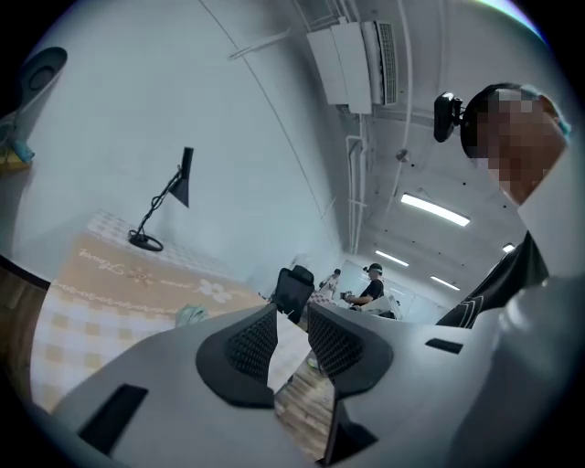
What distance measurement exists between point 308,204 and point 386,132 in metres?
1.845

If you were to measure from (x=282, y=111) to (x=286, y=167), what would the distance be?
59.7 centimetres

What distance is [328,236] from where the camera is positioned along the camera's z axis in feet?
10.909

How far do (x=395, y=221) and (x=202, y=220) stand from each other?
4.555 meters

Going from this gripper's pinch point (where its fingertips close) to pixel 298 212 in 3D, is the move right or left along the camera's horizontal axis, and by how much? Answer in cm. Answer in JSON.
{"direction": "right", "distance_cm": 9.0}

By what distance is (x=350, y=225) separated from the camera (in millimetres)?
3515

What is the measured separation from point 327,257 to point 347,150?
2916mm

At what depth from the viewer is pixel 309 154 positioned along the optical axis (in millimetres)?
1668

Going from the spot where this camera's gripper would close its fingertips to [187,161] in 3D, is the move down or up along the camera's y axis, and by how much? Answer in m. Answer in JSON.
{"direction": "up", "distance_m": 0.396}

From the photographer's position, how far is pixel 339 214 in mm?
3371

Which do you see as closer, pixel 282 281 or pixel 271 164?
pixel 271 164

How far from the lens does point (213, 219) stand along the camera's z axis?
1028 mm

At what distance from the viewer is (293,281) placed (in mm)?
1609

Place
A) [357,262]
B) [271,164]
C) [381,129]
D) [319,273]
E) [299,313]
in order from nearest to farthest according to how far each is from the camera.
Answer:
1. [271,164]
2. [299,313]
3. [381,129]
4. [319,273]
5. [357,262]

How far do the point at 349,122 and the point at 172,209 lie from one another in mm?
2539

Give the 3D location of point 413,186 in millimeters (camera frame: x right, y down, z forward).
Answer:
(2513, -1017, 2210)

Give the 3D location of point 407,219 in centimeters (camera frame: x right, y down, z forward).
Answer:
(317.8, -42.5, 313.8)

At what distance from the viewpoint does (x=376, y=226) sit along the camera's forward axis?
4.156 meters

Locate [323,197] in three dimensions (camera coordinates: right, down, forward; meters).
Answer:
(0.564, -0.670, 2.391)

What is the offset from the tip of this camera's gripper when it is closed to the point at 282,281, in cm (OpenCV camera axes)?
(-11.0, 48.8, 146.8)

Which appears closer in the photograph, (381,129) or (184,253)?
(184,253)

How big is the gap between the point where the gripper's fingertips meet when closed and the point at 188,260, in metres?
0.885

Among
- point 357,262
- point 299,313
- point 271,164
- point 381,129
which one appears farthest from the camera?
point 357,262

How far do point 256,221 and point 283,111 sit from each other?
1.167 m

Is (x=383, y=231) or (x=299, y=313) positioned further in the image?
(x=383, y=231)

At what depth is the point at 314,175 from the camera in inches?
76.02

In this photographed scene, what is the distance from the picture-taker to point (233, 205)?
1.130 m
